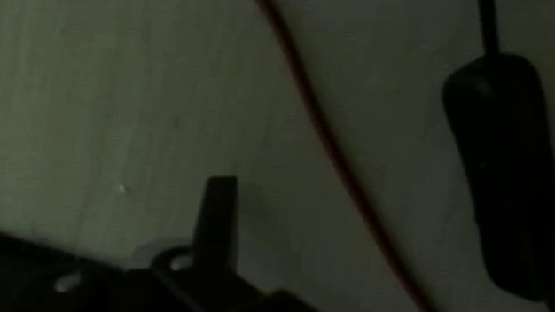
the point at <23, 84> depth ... 15.5 cm
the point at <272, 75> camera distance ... 15.6 cm
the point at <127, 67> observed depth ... 15.5 cm
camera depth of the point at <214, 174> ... 16.2 cm
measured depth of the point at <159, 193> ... 16.2 cm
